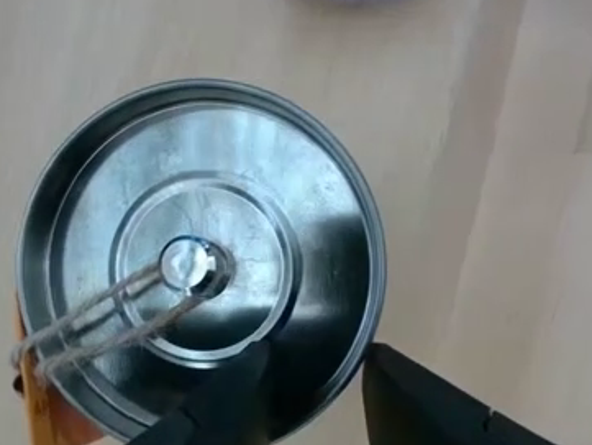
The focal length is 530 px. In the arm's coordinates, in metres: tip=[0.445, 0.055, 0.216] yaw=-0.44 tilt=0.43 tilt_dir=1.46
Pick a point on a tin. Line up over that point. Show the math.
Tin: at (200, 281)
Spot straight below the gripper: (314, 365)
Error right in the image ≈ -0.019 m
Error up in the image ≈ 0.017 m
Image right, in the arm's axes = (cos(yaw), sin(yaw)) = (cos(-0.44), sin(-0.44)) = (0.905, -0.426)
Image up, in the arm's axes = (-sin(yaw), cos(yaw)) = (0.426, 0.905)
Move = error right * image right + error up * image up = -0.019 * (0.905, -0.426) + 0.017 * (0.426, 0.905) = (-0.010, 0.023) m
Target = tip + move = (0.445, 0.055) + (-0.010, 0.023) = (0.435, 0.078) m
Length of the move = sqrt((-0.010)^2 + 0.023^2) = 0.025 m
Already lined up (within 0.02 m)? 0.025 >= 0.02, so no
